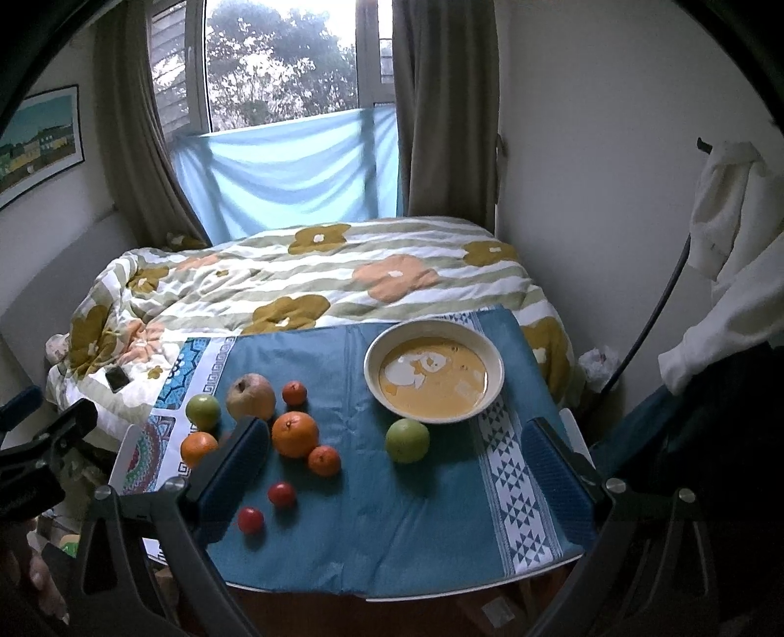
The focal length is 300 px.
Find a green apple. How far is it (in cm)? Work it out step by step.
Pixel: (406, 443)
Edges: (385, 441), (429, 441)
Apparent size = 429 - 385 = 44 px
Physical size ≈ 5.0 cm
Depth = focal length × physical size / apparent size = 300 × 5.0 / 44 = 34.1 cm
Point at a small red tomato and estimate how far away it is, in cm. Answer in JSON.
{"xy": [251, 518], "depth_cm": 26.3}
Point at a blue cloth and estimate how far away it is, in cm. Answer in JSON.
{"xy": [322, 169], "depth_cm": 144.7}
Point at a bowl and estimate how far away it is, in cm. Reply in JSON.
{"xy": [417, 328], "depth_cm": 49.6}
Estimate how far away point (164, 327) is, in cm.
88.2
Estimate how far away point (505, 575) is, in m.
0.224
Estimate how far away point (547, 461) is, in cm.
8.5
